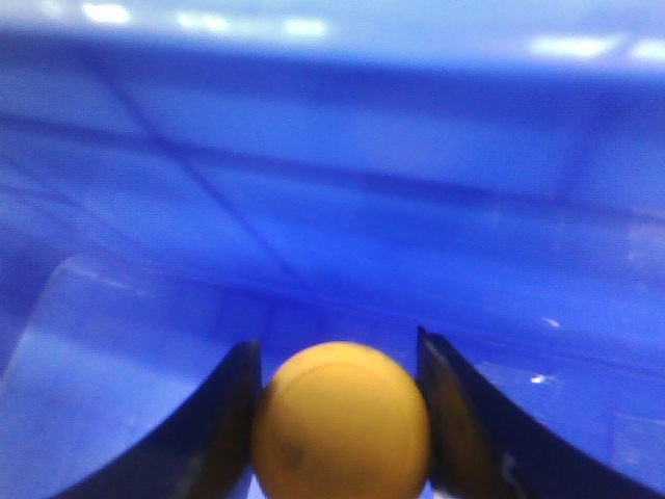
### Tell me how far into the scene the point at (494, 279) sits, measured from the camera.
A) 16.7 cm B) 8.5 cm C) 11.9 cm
C

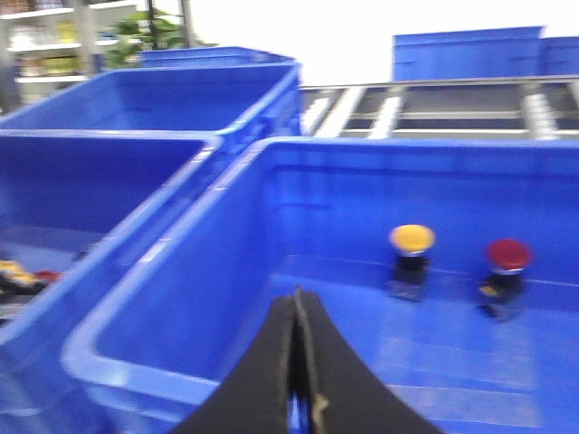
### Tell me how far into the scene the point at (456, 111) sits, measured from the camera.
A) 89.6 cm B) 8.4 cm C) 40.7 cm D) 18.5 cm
A

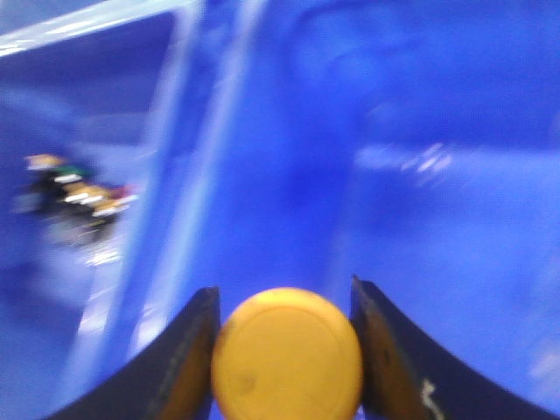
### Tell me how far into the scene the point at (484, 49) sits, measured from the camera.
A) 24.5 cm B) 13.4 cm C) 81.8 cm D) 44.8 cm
A

